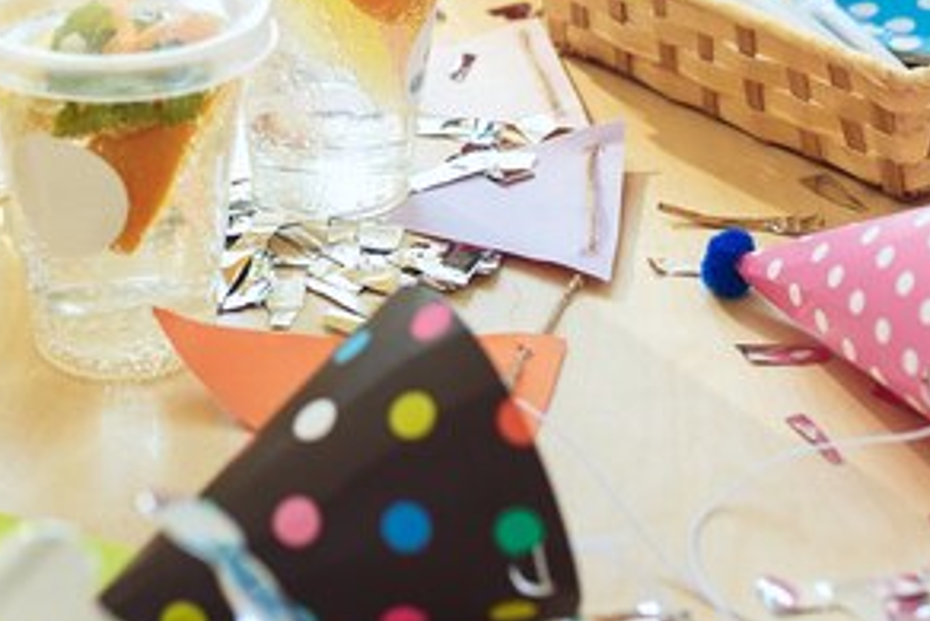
- Taking depth into account, what's the distance between point 629,412 and the black party hat with polka dots at 383,498 (metres)? Number only.
= 0.134
- Taking depth into account, what's the distance between point 676,259 and point 167,211 (metres)? Number only.
= 0.181
- How far is the black party hat with polka dots at 383,498 from where the picture was taken (metres)? Number only.
= 0.768
- Looking at this photo, what's the depth of point 167,326 (metres)? Number only.
= 0.886
- What's the camera's distance to point 629,412 (metres)? Number only.
= 0.877
- Where along the depth axis is point 167,211, counting from the camera (metres)? Number only.
= 0.888
- Is point 676,259 less than 2 m out from the lens?
= Yes
